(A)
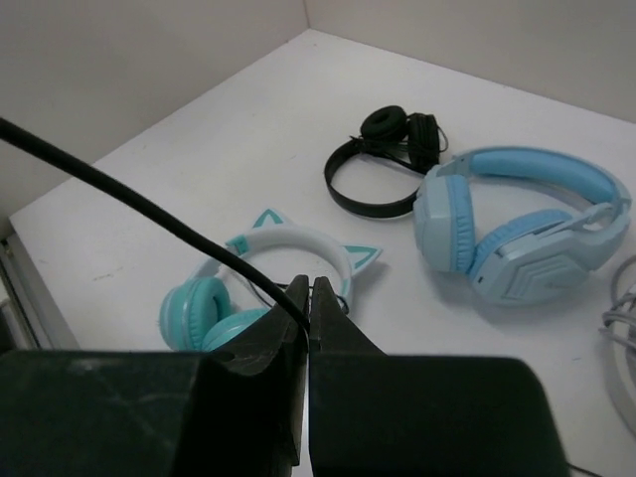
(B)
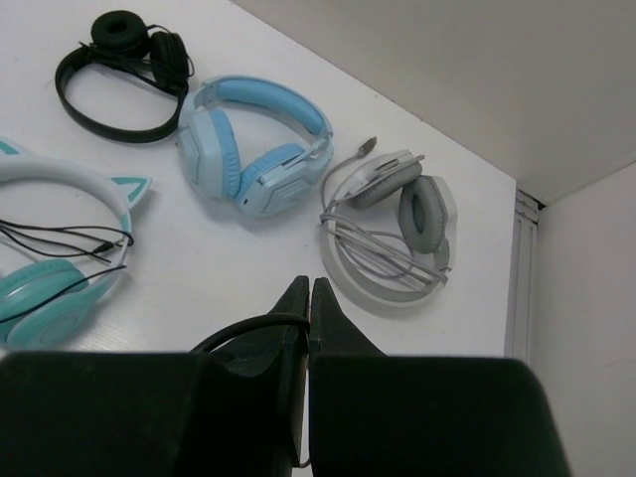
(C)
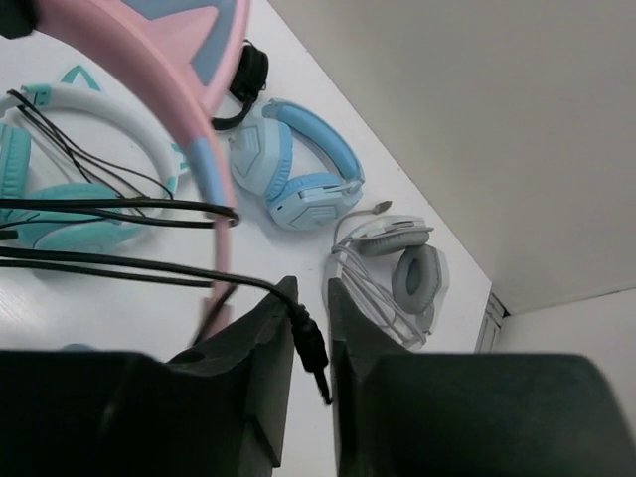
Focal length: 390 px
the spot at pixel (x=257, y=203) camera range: 0.54m.
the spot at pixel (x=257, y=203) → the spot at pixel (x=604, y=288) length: 0.68m.
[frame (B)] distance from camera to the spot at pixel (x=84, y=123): 0.46m.
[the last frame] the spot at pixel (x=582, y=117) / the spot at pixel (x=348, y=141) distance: 0.38m.
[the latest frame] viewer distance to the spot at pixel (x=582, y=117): 0.60m.
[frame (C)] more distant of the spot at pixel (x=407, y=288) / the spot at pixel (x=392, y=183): The spot at pixel (x=392, y=183).
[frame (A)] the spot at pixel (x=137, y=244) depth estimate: 0.54m.
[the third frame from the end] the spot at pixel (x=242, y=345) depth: 0.08m.
